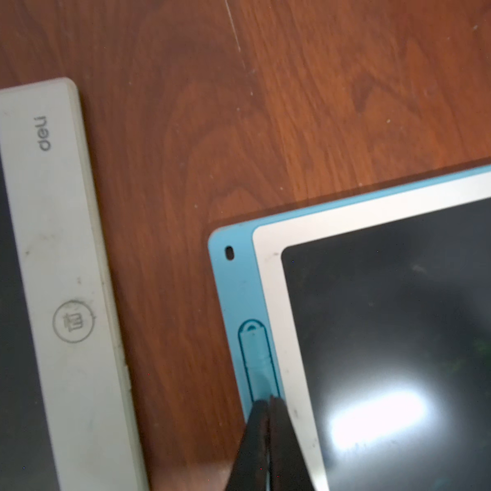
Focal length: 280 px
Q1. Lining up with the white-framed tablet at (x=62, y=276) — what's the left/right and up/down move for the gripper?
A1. Left 7 cm, up 4 cm

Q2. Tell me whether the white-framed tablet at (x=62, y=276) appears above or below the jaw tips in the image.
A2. Above

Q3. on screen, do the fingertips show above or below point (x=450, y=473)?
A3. Above

